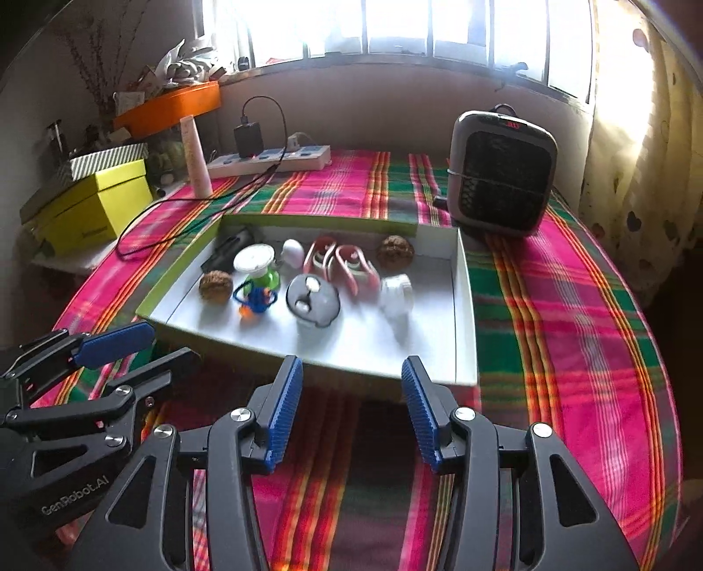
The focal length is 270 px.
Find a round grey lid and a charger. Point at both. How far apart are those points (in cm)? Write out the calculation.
Round grey lid: pixel (313, 299), depth ≈ 19.2 cm
Charger: pixel (249, 139), depth ≈ 42.1 cm
Gap in the image plane ≈ 33.5 cm
Depth gap = 42.1 − 19.2 = 22.9 cm
Distance = √(gap in the image plane² + depth gap²) = √(33.5² + 22.9²) = 40.6 cm
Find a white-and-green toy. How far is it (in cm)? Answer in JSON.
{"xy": [257, 268], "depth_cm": 19.7}
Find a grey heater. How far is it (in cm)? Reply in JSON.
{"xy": [501, 171], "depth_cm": 22.0}
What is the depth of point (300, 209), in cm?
32.3
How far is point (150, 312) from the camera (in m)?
0.18
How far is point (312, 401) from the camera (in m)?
0.16
